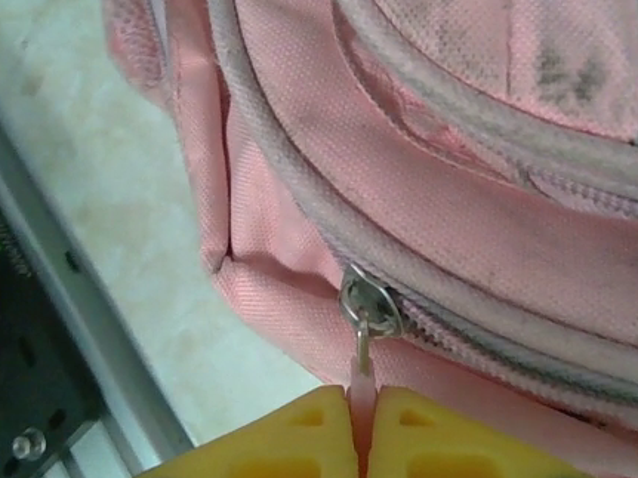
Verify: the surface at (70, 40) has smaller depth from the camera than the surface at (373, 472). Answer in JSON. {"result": false}
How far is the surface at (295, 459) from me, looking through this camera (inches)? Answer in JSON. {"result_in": 2.8}
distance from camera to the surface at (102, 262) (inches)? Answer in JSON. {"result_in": 10.6}
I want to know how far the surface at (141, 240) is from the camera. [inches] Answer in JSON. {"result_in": 10.3}
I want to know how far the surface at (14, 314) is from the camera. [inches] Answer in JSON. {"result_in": 11.1}
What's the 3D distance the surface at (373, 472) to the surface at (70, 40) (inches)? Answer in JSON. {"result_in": 11.2}
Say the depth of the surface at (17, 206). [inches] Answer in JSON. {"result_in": 11.7}
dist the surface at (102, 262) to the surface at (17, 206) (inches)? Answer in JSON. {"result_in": 2.6}
